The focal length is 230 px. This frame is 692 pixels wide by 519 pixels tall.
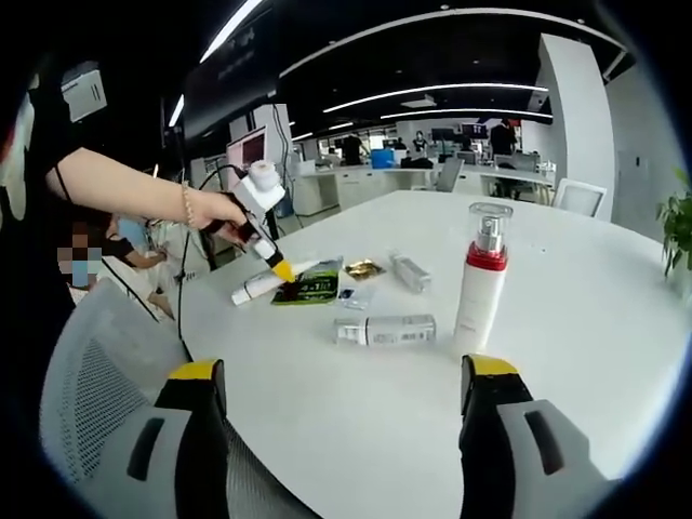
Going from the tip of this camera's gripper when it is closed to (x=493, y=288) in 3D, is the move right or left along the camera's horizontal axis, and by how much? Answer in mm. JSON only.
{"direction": "right", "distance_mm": 119}

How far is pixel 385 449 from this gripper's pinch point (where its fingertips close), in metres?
0.113

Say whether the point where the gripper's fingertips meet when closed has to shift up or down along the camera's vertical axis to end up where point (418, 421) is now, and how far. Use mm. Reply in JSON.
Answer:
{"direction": "down", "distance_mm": 93}

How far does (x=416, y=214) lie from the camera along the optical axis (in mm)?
741

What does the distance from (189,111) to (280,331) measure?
1007 millimetres

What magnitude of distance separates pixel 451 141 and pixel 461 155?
153.6cm

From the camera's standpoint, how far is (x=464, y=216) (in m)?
0.665

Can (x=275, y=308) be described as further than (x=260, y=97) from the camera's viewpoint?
No

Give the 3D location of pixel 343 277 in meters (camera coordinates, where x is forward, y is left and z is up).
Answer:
(0.431, -0.001, -0.031)

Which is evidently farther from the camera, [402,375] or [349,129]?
[349,129]

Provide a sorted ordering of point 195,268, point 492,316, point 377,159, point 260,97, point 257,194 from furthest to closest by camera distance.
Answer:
point 377,159
point 195,268
point 260,97
point 257,194
point 492,316

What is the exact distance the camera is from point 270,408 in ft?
0.653

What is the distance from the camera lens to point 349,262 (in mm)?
487

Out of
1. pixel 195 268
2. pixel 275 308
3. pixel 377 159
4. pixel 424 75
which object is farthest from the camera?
pixel 424 75

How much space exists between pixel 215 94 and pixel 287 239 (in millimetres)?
620

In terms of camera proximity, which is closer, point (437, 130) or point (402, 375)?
point (402, 375)

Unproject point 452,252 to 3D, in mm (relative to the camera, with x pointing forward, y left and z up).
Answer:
(459, -238, 18)

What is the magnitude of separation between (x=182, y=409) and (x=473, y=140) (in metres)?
5.411

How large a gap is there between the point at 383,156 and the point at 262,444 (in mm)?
3055

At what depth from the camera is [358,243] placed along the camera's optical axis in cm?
57.5

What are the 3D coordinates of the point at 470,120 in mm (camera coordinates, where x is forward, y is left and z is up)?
(4232, -3165, 3475)

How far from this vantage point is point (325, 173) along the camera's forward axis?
326.5 cm

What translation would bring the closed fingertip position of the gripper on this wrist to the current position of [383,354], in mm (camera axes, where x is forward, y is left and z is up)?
(126, -37, -55)

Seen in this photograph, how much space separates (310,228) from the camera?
755 mm

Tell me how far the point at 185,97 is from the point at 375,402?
48.78 inches

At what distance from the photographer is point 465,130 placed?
12.879 ft

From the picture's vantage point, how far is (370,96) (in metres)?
4.239
